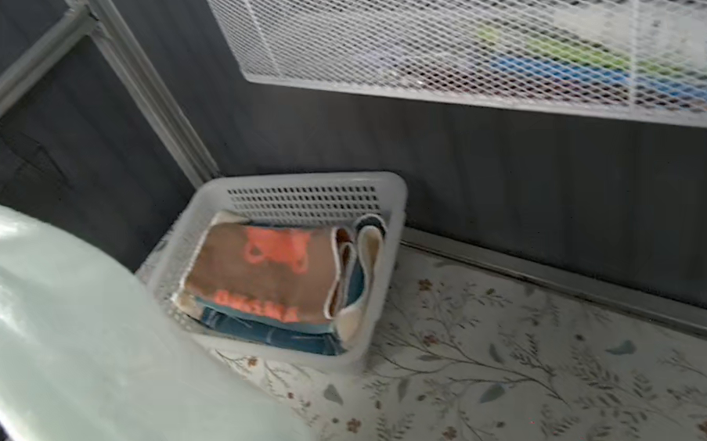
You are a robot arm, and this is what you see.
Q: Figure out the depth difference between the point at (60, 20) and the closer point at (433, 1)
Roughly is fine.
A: 39 cm
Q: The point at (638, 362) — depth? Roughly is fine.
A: 60 cm
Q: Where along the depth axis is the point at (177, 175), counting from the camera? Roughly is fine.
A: 99 cm
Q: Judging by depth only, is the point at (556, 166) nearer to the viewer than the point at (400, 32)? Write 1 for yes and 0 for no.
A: 0
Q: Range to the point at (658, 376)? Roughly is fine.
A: 58 cm
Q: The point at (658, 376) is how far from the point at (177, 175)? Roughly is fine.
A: 79 cm
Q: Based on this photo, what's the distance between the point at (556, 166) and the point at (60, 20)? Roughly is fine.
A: 70 cm
